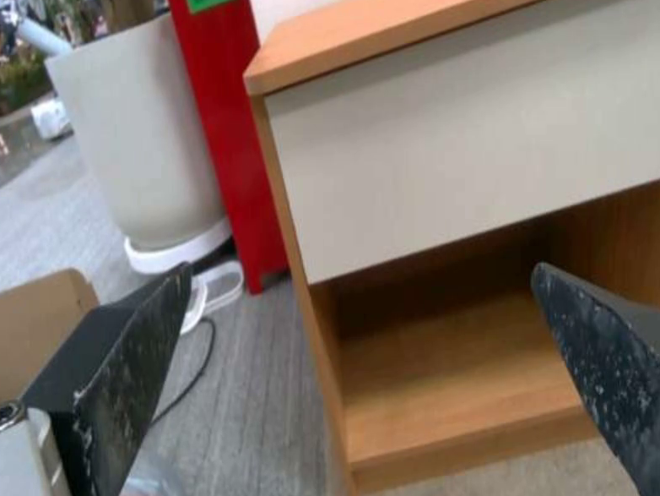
The 3D distance between the point at (321, 276) and the point at (495, 74) comes to twenty-one centimetres.
The point at (554, 167) sits thirty-nine centimetres from the camera.
Of the point at (182, 215) and the point at (332, 202), the one with the larger depth is the point at (182, 215).
